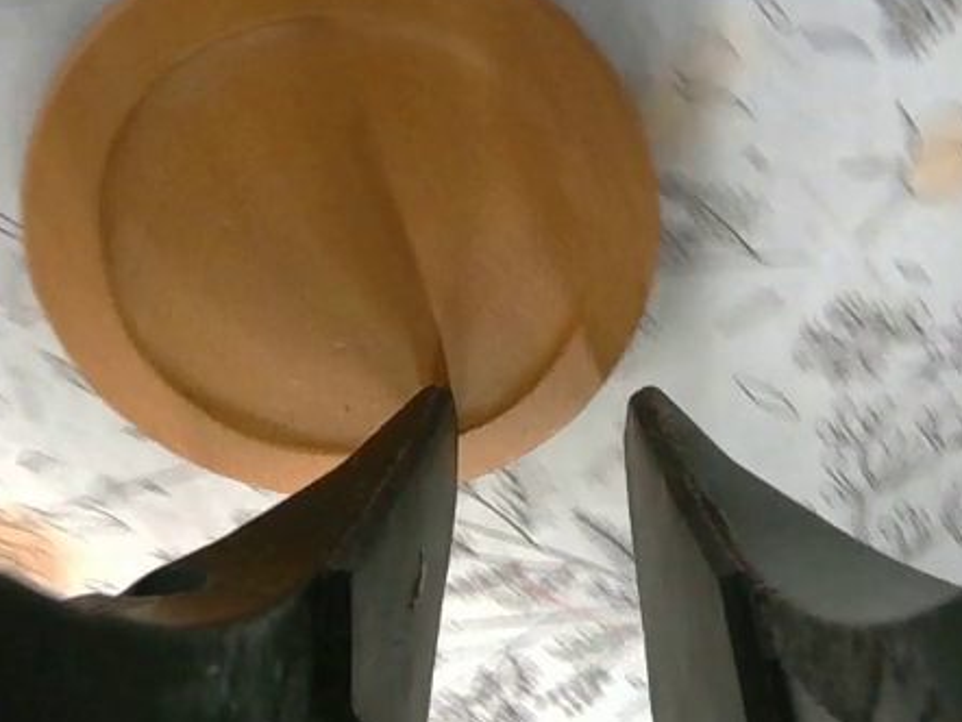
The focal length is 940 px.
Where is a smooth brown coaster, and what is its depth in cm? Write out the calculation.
Position in the image: (342, 190)
Opposite edges: (24, 227), (653, 181)
Span in the image = sqrt((653 - 24)^2 + (227 - 181)^2) = 631 px
True span: about 9.0 cm
Distance from the camera = focal length * true span / span in the image = 940 * 9.0 / 631 = 13.4 cm
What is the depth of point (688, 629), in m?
0.089
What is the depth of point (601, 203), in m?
0.139
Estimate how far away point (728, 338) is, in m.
0.159
